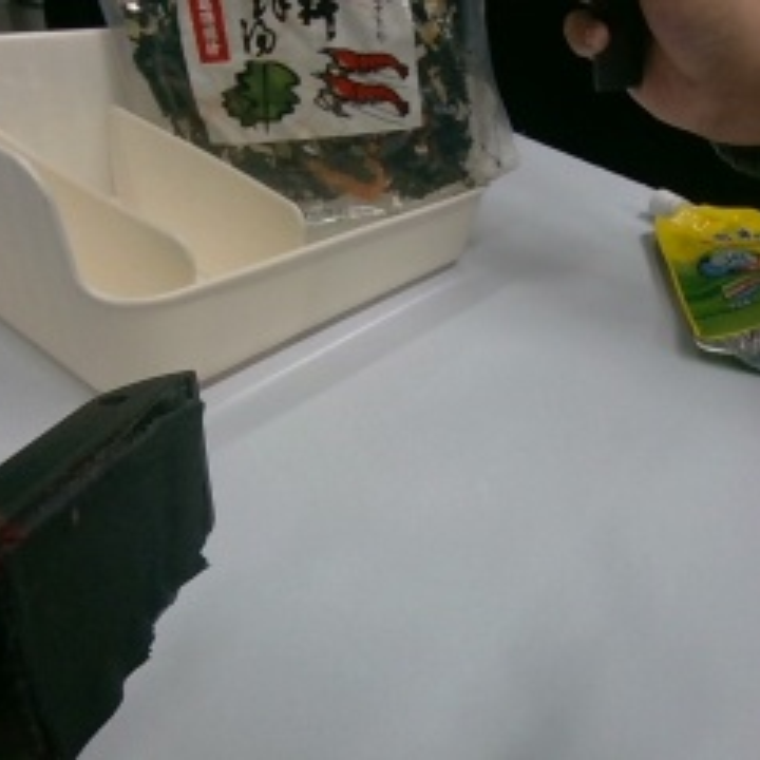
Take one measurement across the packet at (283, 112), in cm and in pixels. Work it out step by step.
Physical span ≈ 17.6 cm
Endpoints: (137, 112), (505, 112)
Span in the image = 505 - 137 = 368 px
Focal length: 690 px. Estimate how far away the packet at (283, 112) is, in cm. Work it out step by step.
Distance from the camera = focal length · physical span / span in the image = 690 · 17.6 / 368 = 33.0 cm
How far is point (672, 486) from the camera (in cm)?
27.3
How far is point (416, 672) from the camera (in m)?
0.19
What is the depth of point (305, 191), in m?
0.33
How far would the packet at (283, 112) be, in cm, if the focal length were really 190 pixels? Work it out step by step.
Distance from the camera = focal length · physical span / span in the image = 190 · 17.6 / 368 = 9.1 cm
